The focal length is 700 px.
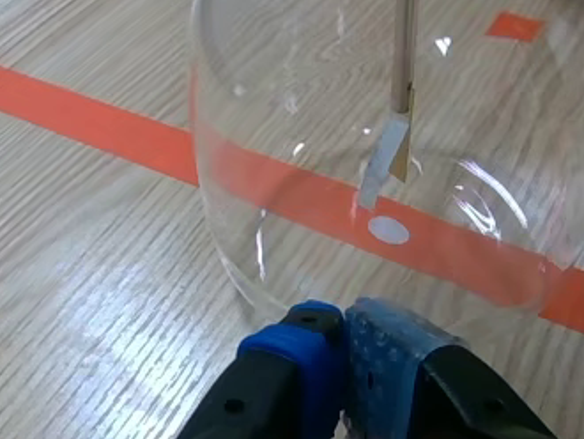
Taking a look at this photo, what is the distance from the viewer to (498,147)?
218 mm

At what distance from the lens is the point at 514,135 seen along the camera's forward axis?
0.728 feet

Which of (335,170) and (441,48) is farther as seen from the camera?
(441,48)

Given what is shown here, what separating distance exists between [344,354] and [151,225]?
8.6cm

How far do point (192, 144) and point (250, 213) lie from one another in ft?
0.129

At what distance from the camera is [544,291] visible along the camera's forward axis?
0.180 meters

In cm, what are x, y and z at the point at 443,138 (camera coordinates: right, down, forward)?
(4.7, -2.5, 22.1)

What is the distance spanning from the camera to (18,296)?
0.188 meters

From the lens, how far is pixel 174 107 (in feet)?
0.797

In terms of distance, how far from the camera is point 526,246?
190mm

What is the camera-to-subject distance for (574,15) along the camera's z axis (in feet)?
0.880

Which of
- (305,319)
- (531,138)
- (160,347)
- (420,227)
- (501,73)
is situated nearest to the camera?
(305,319)

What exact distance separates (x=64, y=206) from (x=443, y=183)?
0.113 meters

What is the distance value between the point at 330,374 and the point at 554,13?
0.195 metres

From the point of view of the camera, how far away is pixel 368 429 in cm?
13.7

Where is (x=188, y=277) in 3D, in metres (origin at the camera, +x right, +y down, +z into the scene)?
(-0.028, 0.016, 0.190)

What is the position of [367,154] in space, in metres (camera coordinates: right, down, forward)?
(0.023, -0.019, 0.217)

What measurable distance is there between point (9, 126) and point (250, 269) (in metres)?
0.108

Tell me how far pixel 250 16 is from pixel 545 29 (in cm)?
11.0

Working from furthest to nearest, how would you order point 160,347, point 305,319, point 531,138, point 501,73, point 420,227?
point 501,73, point 531,138, point 420,227, point 160,347, point 305,319

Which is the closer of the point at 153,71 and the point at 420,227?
the point at 420,227

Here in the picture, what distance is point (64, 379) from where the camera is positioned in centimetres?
16.9
